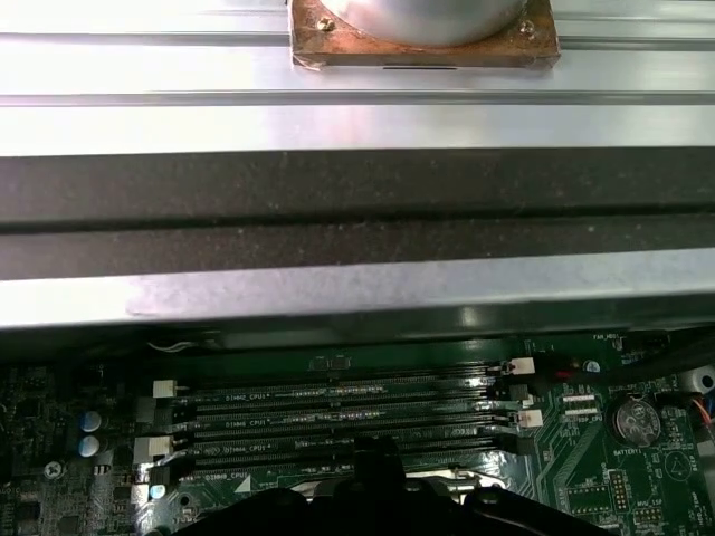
[INFO] pixel 28,303 camera distance (centimetres): 4.6
[INFO] less depth (pixel 284,281 vs pixel 473,56): pixel 284,281
[INFO] pixel 235,91 or pixel 695,239 farther away: pixel 235,91
[INFO] line length pixel 186,46 to pixel 473,56 (centimetres): 16.5
